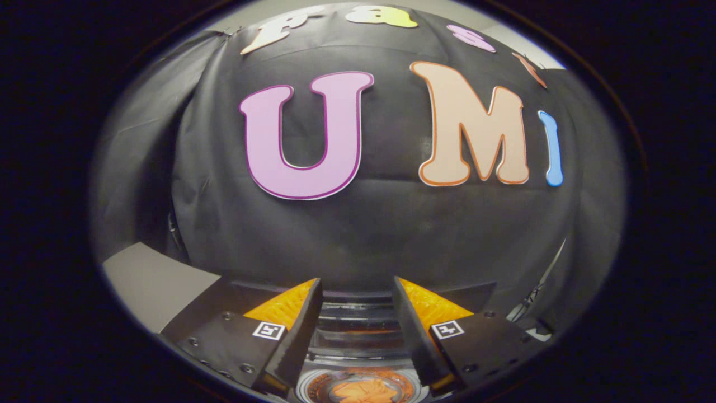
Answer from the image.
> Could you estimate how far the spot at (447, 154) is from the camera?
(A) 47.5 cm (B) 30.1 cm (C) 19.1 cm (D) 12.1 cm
(B) 30.1 cm
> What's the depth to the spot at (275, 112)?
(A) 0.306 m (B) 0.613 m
(A) 0.306 m
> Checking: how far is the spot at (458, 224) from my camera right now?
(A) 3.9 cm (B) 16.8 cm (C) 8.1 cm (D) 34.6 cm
(D) 34.6 cm
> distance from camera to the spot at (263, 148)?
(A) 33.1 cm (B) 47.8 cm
(A) 33.1 cm
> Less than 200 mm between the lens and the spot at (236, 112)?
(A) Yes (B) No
(B) No
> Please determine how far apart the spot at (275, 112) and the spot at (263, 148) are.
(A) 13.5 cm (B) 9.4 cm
(B) 9.4 cm
